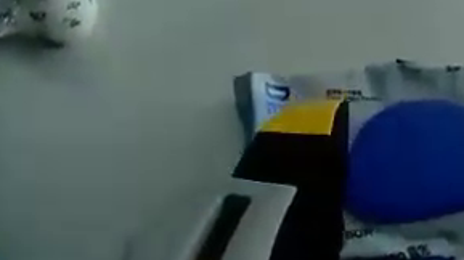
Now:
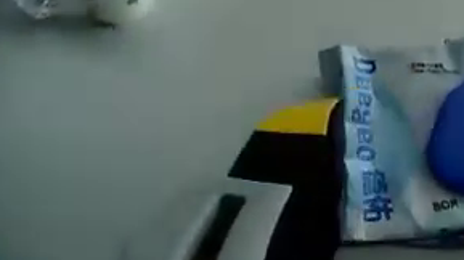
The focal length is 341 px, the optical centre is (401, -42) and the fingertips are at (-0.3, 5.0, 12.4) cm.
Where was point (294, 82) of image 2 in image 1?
[215, 105]
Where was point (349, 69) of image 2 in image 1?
[259, 96]
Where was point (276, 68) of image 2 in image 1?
[201, 90]
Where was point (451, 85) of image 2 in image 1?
[372, 112]
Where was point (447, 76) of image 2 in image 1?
[366, 103]
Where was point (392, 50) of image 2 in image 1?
[308, 76]
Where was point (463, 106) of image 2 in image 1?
[386, 132]
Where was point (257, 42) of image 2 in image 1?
[185, 65]
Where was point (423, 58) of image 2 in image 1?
[340, 85]
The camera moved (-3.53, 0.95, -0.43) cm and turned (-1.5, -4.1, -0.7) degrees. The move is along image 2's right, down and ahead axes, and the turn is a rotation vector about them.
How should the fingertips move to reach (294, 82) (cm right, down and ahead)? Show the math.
Match in image 1: (215, 105)
Lens distortion: too large to triangulate
Estimated depth ~ 17.6 cm
Right of the camera ~ -6.0 cm
Down from the camera ~ 7.0 cm
From the fingertips = (right, down, depth) - fingertips = (-6.0, 7.0, 17.6) - (-0.3, 5.0, 12.4) = (-5.7, 2.0, 5.2) cm
Between the fingers? no
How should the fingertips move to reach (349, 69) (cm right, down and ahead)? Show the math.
Match in image 1: (259, 96)
Lens distortion: too large to triangulate
Estimated depth ~ 16.6 cm
Right of the camera ~ -2.7 cm
Down from the camera ~ 5.7 cm
From the fingertips = (right, down, depth) - fingertips = (-2.7, 5.7, 16.6) - (-0.3, 5.0, 12.4) = (-2.4, 0.7, 4.2) cm
Between the fingers? no
